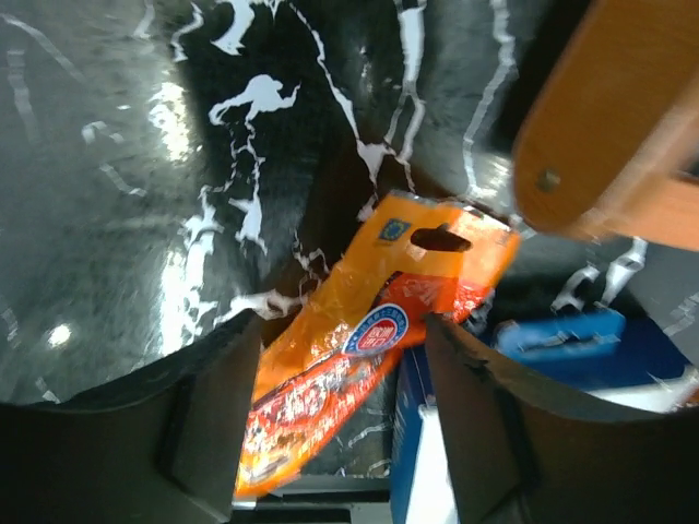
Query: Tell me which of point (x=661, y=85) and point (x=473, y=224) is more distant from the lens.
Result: point (x=473, y=224)
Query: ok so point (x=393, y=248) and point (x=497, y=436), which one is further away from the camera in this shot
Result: point (x=393, y=248)
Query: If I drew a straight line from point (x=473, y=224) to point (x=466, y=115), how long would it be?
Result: roughly 3.5 centimeters
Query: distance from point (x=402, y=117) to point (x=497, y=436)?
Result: roughly 8.2 centimeters
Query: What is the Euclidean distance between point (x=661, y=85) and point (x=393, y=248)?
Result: roughly 6.9 centimeters
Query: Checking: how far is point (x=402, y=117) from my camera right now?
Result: roughly 11.5 centimeters
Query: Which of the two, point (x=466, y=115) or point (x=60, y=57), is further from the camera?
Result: point (x=466, y=115)
